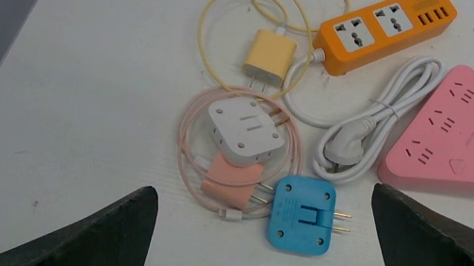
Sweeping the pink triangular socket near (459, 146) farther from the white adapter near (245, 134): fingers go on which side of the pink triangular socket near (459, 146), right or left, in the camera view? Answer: left
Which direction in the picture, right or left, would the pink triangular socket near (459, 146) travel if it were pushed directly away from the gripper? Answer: right
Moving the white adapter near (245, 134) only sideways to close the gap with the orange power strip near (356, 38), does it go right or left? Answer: right
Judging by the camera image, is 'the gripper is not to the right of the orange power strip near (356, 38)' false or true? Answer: true
